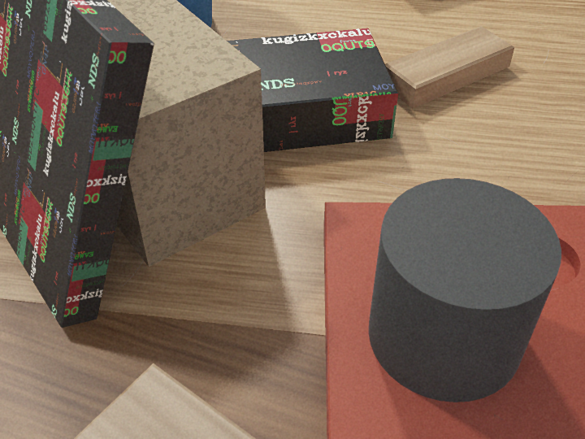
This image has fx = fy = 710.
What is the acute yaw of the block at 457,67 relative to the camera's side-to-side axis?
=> 33°.
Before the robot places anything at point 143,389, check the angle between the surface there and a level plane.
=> 0°.
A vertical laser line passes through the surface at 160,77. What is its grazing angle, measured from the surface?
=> 90°.
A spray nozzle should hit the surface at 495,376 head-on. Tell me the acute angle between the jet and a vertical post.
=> 90°.
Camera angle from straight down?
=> 44°.
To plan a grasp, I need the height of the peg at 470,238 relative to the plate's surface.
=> 49 millimeters.
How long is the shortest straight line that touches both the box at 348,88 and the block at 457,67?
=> 6 millimeters.
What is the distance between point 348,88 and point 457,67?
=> 71 millimeters.
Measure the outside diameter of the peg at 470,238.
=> 53 millimeters.
